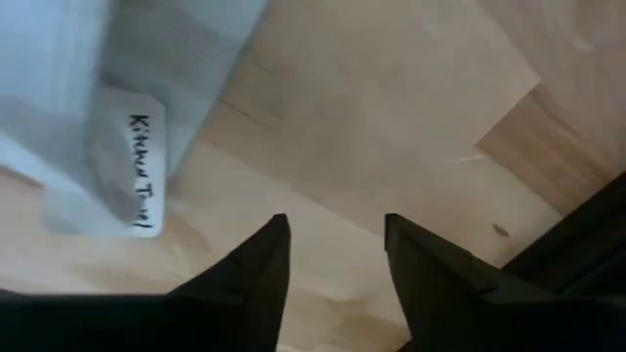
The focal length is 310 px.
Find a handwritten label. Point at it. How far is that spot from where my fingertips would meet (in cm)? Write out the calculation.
Where the fingertips would meet: pixel (340, 229), depth ~ 10.9 cm
Handwritten label: pixel (140, 176), depth ~ 10.7 cm
Forward = object depth - fingertip depth = 10.7 - 10.9 = -0.2 cm
Right of the fingertips ~ -6.9 cm
Down from the fingertips ~ -1.8 cm
Straight-line distance = sqrt(forward**2 + right**2 + down**2) = sqrt((-0.2)**2 + (-6.9)**2 + (-1.8)**2) = 7.1 cm
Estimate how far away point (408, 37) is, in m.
0.096
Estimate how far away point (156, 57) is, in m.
0.088
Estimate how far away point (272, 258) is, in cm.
7.1
